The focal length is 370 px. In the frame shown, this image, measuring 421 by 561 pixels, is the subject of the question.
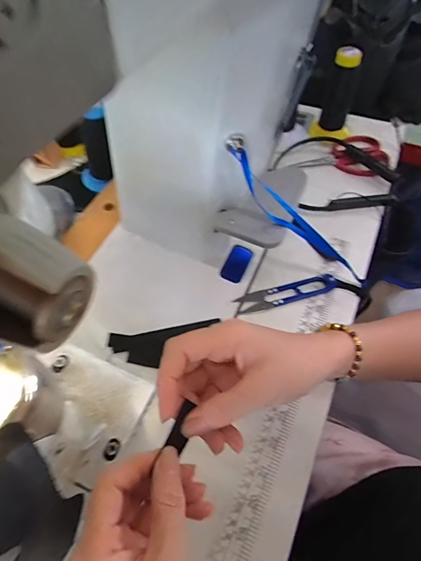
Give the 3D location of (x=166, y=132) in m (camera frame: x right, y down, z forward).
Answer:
(-0.035, -0.117, 0.294)

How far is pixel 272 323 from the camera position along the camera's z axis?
41.4 cm

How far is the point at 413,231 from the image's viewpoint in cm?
132.3

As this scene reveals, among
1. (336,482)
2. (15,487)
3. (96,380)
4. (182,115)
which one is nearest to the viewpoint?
(15,487)

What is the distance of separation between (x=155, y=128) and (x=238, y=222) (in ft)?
0.385

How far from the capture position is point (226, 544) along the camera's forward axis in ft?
0.981

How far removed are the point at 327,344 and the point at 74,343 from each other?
0.249 m

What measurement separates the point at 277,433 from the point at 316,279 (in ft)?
0.597

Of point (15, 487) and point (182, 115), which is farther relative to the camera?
point (182, 115)

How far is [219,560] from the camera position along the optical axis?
293mm

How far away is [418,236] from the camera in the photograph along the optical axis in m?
1.340

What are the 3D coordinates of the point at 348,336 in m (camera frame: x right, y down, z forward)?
(0.106, 0.043, 0.283)

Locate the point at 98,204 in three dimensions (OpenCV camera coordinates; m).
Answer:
(-0.152, -0.102, 0.498)

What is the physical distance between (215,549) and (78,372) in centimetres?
19.4

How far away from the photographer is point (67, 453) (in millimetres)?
275

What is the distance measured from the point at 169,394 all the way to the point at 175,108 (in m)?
0.201

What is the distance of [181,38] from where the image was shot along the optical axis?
0.759 ft

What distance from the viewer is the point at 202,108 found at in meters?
0.265

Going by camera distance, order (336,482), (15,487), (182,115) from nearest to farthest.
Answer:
(15,487) → (182,115) → (336,482)

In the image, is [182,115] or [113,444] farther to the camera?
[113,444]

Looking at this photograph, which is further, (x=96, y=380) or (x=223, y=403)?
(x=96, y=380)

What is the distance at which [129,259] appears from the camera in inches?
17.46

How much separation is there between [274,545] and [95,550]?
180 mm
